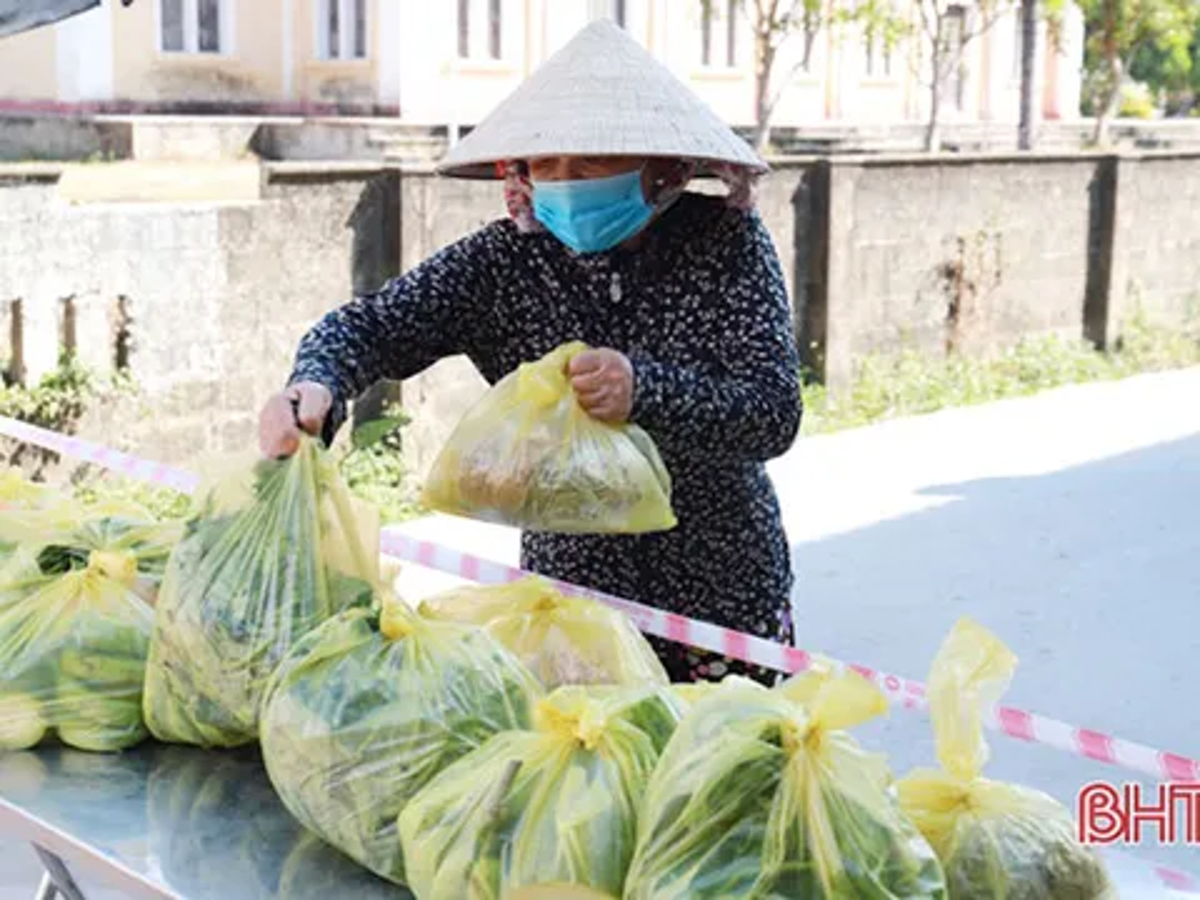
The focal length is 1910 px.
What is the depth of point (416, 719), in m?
1.99
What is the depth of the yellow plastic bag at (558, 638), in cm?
224.6
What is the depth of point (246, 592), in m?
2.27
